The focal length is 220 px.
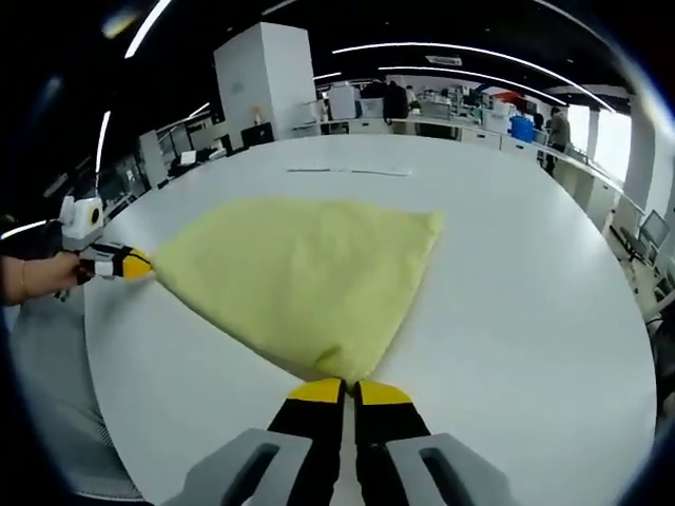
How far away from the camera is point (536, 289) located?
157mm

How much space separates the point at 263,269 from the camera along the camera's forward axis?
213mm

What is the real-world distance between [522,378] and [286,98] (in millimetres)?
3365

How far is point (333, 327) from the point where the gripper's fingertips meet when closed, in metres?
0.04

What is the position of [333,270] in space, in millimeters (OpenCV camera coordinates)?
(-11, -2, 197)

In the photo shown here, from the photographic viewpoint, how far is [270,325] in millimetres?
163

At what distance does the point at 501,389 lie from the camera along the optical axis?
10.5 centimetres

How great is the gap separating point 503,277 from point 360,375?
0.16 metres

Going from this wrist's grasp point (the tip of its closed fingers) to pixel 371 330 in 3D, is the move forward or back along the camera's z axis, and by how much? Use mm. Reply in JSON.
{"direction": "forward", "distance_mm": 22}

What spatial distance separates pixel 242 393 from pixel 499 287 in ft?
0.74

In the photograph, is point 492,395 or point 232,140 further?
point 232,140

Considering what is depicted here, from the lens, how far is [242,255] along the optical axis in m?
0.24

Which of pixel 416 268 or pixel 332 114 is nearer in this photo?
pixel 416 268

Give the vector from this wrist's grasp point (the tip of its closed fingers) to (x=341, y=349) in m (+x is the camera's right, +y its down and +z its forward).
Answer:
(-0.014, -0.006, 0.009)

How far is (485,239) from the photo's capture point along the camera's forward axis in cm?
21.9

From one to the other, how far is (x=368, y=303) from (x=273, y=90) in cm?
316.7

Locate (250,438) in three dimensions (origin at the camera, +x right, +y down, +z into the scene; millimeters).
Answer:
(-30, 52, 51)

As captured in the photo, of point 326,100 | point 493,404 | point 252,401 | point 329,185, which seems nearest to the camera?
point 493,404

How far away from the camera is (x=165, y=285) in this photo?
0.22 metres

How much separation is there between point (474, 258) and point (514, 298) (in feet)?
0.20

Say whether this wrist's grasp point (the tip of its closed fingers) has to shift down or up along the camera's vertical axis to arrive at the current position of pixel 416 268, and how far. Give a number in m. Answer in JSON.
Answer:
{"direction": "up", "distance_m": 0.059}

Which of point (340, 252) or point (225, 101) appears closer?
point (340, 252)

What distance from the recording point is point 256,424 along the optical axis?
10.8cm

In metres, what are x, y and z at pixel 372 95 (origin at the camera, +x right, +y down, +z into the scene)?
(0.286, -1.905, 1.829)

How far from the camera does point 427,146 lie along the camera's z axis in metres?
0.60

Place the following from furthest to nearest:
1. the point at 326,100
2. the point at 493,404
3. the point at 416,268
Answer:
the point at 326,100, the point at 416,268, the point at 493,404

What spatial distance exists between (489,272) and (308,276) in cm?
17.1
